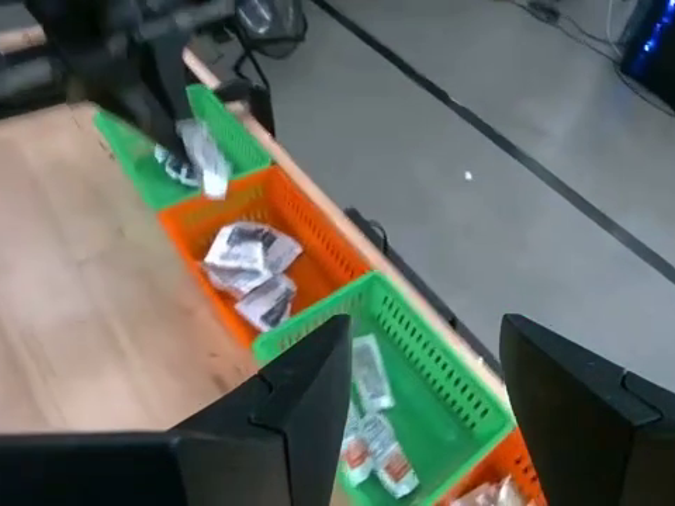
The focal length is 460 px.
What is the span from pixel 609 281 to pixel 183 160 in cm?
155.4

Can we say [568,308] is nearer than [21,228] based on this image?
No

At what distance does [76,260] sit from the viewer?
0.43 meters

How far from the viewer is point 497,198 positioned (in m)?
1.68

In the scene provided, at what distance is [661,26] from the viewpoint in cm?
206.2

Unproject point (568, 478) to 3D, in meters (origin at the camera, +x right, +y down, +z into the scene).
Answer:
(0.038, 0.037, 0.071)

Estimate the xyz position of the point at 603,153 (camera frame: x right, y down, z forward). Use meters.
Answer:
(1.170, -0.437, 1.875)

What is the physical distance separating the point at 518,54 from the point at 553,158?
854 millimetres

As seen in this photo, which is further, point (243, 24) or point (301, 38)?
point (301, 38)

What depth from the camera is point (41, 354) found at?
1.228ft

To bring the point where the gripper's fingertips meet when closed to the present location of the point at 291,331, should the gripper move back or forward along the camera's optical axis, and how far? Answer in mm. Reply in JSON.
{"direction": "forward", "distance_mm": 225}

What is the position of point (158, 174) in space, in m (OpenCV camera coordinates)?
(-0.180, -0.080, 0.486)

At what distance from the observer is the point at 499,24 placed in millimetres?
2551

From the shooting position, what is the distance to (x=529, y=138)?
1.92 m

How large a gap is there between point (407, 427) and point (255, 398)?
0.30m

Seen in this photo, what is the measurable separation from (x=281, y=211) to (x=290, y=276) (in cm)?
6.6

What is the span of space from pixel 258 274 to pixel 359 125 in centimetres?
162.7

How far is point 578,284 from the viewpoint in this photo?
1.45 metres

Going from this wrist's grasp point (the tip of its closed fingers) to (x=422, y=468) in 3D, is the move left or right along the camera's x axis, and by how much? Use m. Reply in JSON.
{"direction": "right", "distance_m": 0.038}

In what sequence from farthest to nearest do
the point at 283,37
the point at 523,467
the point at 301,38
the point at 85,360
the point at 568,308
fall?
the point at 301,38
the point at 283,37
the point at 568,308
the point at 85,360
the point at 523,467

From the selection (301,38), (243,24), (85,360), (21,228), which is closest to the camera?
(85,360)

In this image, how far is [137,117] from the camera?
0.929ft

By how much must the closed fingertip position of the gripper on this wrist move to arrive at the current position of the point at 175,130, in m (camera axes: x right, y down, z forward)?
(-0.121, -0.094, 0.184)

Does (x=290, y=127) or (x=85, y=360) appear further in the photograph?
(x=290, y=127)

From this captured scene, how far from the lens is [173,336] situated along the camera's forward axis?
1.265 ft

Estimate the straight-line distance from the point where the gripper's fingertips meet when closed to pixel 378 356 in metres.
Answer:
0.27

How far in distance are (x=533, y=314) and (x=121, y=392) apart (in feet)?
4.21
